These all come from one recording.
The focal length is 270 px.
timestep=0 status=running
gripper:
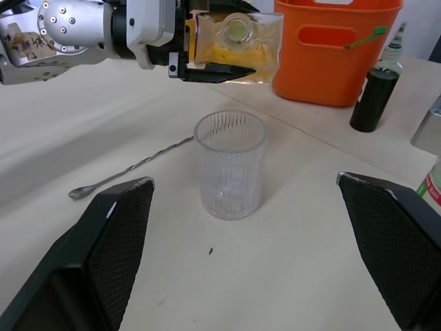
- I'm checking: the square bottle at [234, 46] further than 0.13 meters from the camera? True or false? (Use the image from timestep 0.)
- true
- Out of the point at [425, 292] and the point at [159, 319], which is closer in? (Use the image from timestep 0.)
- I'd say the point at [425, 292].
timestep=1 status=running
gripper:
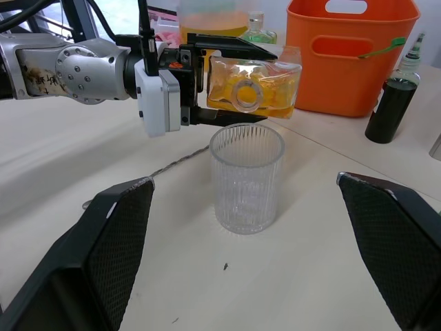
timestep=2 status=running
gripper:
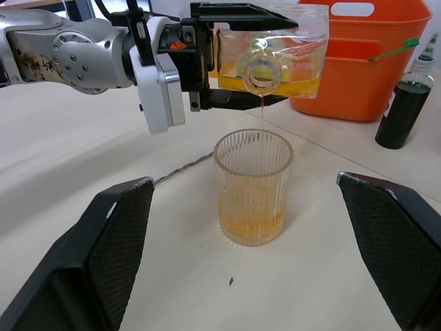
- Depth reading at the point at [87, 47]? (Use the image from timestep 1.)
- The depth is 0.241 meters.
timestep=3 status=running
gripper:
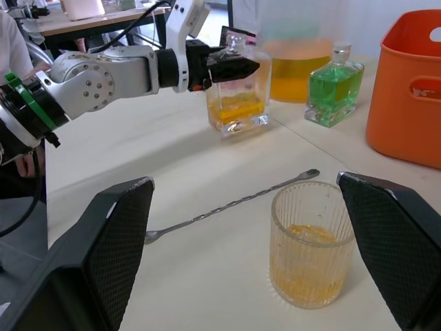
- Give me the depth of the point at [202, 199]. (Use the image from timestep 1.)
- It's about 0.318 meters away.
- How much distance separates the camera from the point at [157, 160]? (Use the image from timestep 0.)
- Close to 0.356 meters.
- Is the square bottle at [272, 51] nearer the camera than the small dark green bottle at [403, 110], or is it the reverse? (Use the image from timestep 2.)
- Pretty sure it's the square bottle.
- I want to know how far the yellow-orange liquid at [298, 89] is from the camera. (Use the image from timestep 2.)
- 0.225 meters or so.
